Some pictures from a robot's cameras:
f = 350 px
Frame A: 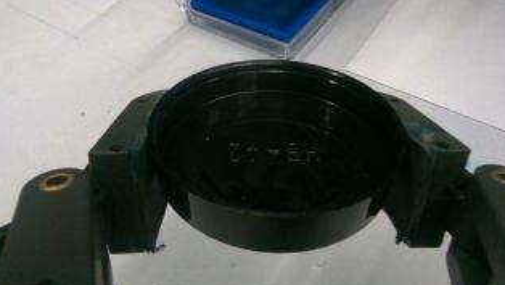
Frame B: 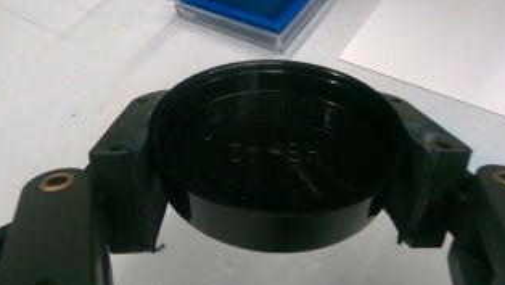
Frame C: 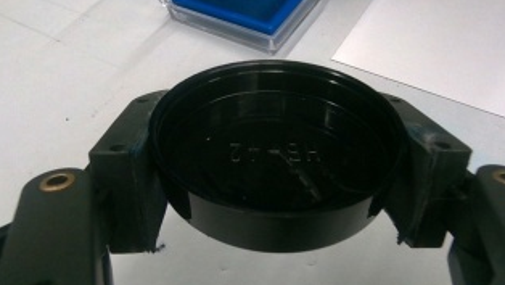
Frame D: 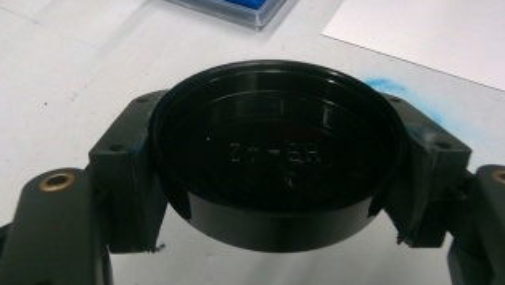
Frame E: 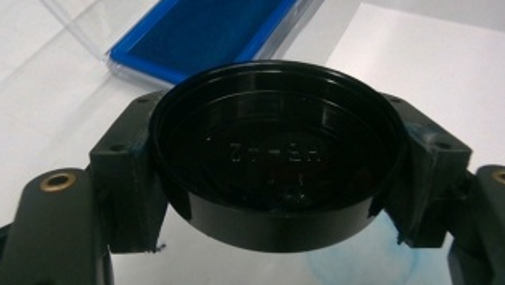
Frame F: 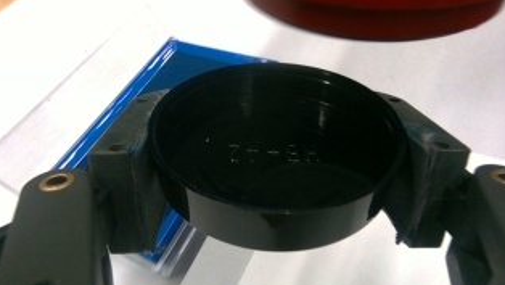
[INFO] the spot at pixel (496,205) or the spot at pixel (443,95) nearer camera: spot at pixel (496,205)
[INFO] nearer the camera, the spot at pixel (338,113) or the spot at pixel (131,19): spot at pixel (338,113)
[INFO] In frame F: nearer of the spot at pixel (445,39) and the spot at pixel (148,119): spot at pixel (148,119)
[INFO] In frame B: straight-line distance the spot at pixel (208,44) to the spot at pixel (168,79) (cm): 4
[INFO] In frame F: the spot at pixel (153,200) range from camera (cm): 8
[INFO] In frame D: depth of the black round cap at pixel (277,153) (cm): 8
